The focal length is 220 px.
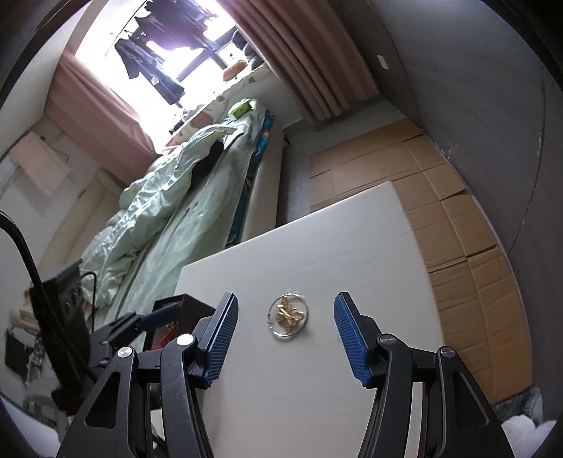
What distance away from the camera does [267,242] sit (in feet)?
1.038

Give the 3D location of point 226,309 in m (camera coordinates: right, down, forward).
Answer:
(-0.028, 0.032, 0.099)

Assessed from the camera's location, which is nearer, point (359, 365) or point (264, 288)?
point (359, 365)

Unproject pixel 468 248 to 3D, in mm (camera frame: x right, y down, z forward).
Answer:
(543, 16, 469)

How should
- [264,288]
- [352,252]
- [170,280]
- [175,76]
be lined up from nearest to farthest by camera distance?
[352,252] < [264,288] < [170,280] < [175,76]

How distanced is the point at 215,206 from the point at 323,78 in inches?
46.09

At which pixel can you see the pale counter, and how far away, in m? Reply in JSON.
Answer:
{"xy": [316, 387], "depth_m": 0.162}

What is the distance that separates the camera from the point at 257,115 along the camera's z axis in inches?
43.60

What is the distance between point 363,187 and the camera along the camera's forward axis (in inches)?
33.95

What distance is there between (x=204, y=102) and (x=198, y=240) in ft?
5.976

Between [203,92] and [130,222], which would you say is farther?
[203,92]

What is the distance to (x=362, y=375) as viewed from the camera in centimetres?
6.8

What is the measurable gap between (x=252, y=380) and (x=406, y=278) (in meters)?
0.189

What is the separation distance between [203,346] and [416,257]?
183 mm

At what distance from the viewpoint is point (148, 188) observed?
1.090 meters

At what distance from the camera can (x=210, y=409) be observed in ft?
0.660

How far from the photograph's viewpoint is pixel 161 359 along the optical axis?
0.062 metres

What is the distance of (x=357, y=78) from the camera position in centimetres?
106.3
